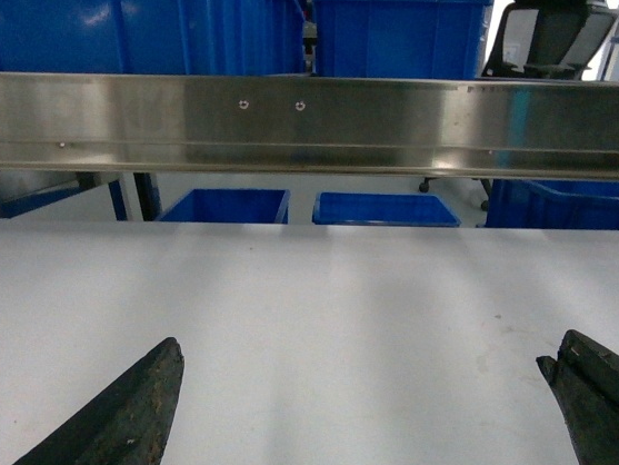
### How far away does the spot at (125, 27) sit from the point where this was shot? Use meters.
The depth is 0.455 m.

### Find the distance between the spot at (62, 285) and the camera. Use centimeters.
About 46.2 cm.

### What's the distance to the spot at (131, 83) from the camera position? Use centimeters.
Estimated at 45.4 cm.

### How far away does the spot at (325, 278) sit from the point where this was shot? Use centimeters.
Somewhere near 46.7 cm.

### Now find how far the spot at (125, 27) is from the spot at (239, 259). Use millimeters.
Around 256 mm.

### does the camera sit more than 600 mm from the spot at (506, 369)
No

